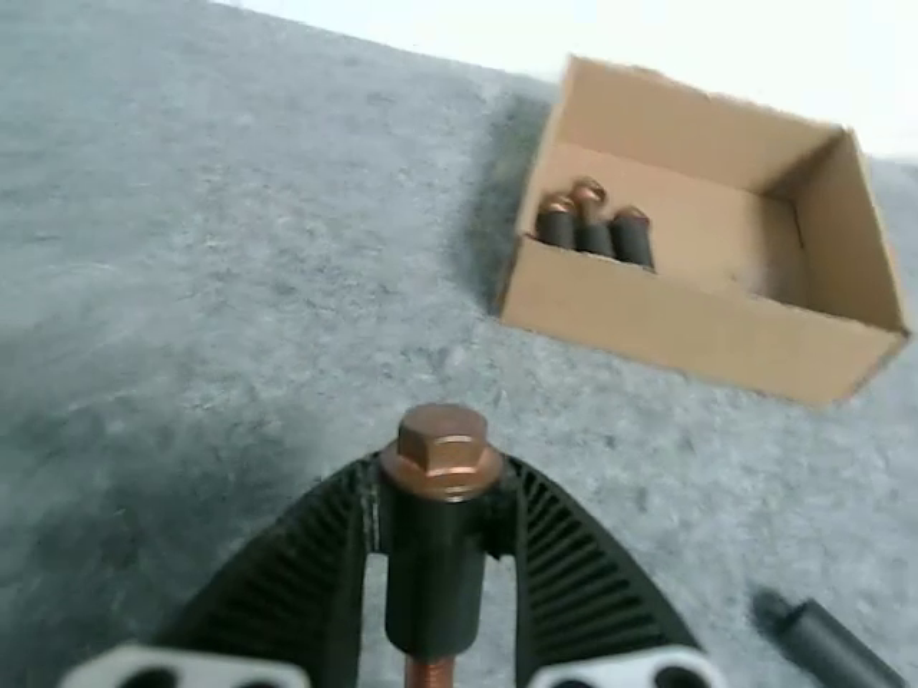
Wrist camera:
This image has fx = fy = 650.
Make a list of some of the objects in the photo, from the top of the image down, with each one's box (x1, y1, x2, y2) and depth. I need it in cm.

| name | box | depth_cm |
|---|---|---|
| cardboard box | [501, 59, 909, 406] | 32.1 |
| black cylinder | [610, 208, 654, 271] | 29.9 |
| black cylinder | [536, 211, 575, 249] | 29.4 |
| black cylinder | [575, 222, 615, 258] | 29.2 |
| black cylinder | [382, 476, 485, 662] | 10.3 |
| black cylinder | [757, 595, 907, 688] | 19.7 |

